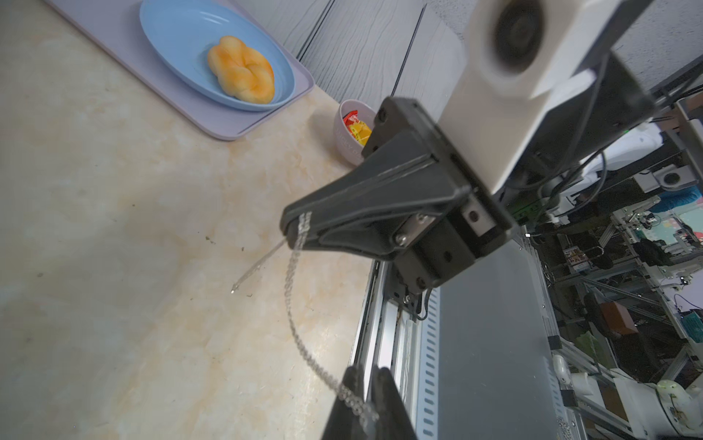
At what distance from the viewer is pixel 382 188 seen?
113 millimetres

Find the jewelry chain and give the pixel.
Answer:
(289,302)

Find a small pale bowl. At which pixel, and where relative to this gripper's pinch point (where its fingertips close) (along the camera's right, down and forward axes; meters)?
[344,141], offset (-0.023, -0.187, 0.300)

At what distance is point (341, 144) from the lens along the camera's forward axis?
404mm

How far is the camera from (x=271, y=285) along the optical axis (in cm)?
28.2

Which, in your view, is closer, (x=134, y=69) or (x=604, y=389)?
(x=134, y=69)

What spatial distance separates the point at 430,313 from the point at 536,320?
40.3 centimetres

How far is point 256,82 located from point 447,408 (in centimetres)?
51.2

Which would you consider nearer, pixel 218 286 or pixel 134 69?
pixel 218 286

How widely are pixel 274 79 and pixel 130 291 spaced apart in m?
0.323

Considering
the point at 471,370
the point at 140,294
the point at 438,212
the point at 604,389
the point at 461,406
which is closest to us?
the point at 438,212

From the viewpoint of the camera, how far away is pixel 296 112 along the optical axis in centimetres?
43.0

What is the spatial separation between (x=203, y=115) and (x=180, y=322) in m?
0.241

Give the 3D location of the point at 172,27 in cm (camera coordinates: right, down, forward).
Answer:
(-25.6, -26.3, 33.6)

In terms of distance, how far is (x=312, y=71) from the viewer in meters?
0.538

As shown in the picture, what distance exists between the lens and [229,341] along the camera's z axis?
0.778 feet

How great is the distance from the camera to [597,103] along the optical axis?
0.440ft

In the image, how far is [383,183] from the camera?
0.114 m

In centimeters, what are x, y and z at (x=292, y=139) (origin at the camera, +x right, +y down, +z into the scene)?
(-10.9, -14.1, 39.8)
